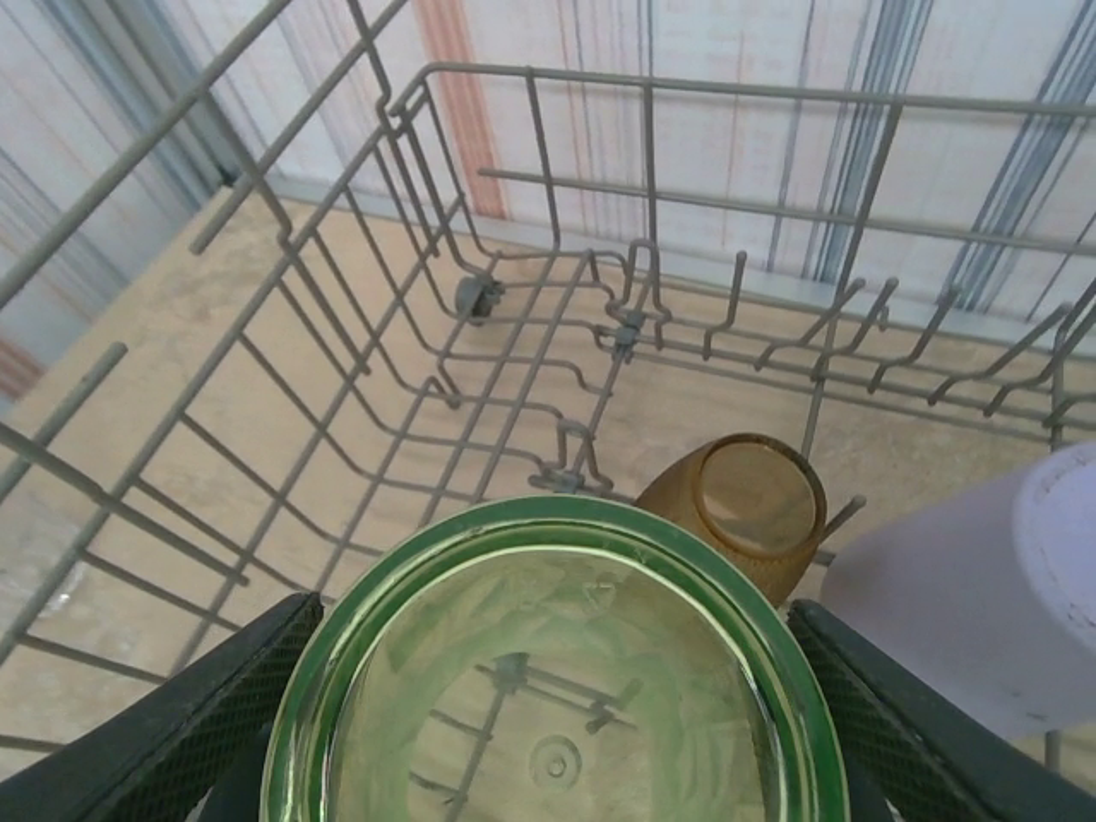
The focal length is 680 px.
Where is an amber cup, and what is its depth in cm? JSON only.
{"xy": [749, 502], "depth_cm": 23.4}
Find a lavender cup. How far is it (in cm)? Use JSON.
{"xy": [994, 600], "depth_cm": 17.8}
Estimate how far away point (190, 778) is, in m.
0.066
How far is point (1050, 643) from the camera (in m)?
0.166
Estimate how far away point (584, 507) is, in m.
0.093
